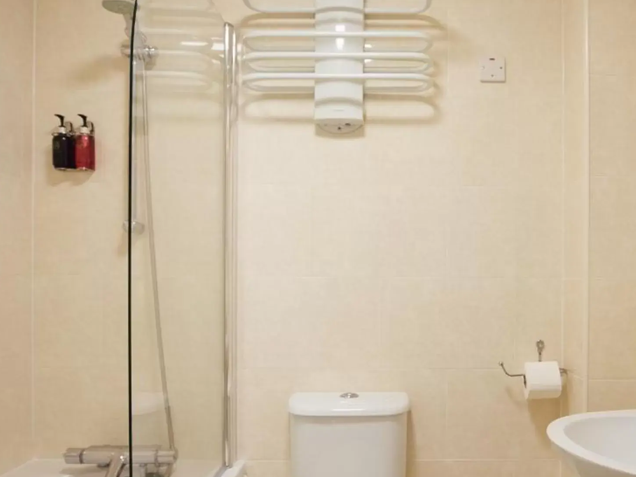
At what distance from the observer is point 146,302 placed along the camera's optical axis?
119 centimetres

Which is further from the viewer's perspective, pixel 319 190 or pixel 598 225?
pixel 319 190

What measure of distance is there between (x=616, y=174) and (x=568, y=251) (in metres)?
0.30

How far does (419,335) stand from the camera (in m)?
1.73

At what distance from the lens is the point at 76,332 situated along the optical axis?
190cm

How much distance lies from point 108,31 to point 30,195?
0.61m

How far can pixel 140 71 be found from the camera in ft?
3.93

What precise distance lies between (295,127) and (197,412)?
967mm

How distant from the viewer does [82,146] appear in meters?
1.90

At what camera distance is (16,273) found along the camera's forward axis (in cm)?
187

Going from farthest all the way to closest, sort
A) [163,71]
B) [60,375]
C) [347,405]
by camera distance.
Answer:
[60,375]
[347,405]
[163,71]

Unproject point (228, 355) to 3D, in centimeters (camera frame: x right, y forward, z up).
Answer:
(-27, 175, -39)

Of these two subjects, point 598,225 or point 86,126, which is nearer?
point 598,225

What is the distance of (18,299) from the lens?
6.12 feet

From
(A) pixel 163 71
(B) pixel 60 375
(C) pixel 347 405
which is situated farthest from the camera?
(B) pixel 60 375

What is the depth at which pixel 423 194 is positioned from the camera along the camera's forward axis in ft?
5.79

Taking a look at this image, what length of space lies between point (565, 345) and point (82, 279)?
165 cm

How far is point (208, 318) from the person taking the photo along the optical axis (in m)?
1.60

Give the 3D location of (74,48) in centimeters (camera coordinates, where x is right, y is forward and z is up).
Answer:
(-78, 197, 62)

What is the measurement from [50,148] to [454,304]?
1467 mm

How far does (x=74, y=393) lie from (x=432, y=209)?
1.36 metres

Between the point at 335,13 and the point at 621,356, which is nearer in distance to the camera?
the point at 621,356

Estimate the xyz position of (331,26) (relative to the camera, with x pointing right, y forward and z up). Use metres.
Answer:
(0.07, 1.77, 0.68)
